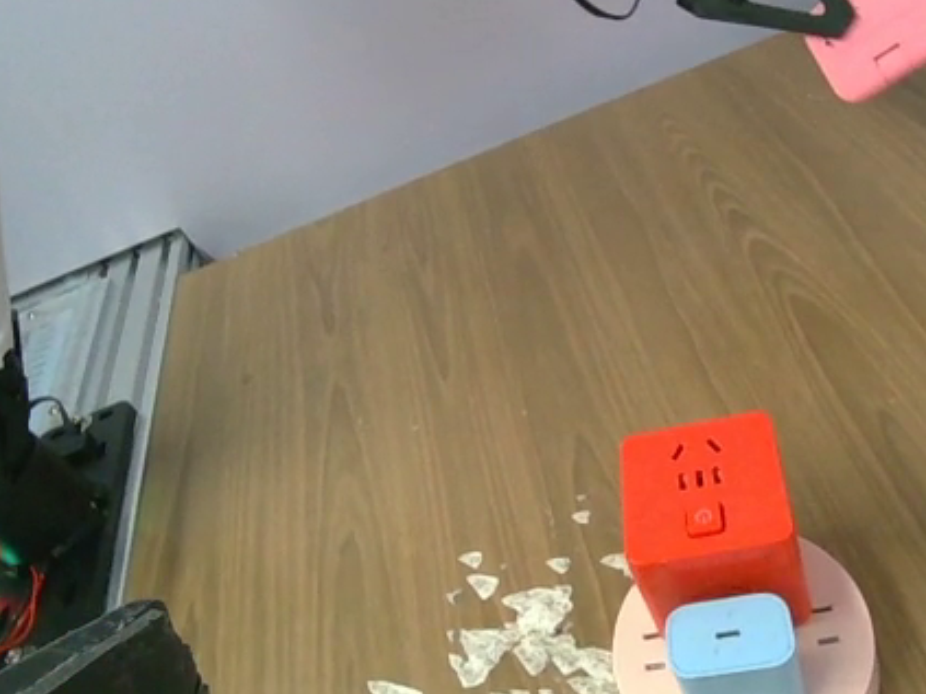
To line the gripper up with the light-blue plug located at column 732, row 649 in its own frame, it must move 14.0 centimetres down.
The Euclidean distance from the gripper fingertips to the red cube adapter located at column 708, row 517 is 20.6 centimetres.
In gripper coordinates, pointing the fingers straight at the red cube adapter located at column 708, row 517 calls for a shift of 4.0 centimetres to the right and 11.1 centimetres down.
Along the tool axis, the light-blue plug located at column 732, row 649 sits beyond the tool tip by 13.8 centimetres.
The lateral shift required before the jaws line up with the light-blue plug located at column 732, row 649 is 4.6 centimetres to the right.
